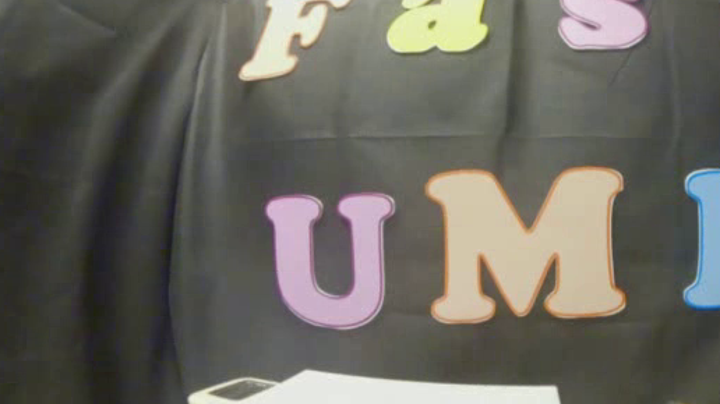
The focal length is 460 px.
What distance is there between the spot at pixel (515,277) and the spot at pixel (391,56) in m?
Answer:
Roughly 0.579 m.
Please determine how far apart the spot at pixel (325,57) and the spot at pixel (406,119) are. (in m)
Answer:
Roughly 0.272 m.
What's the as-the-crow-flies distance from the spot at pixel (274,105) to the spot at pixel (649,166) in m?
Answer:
Roughly 0.811 m.
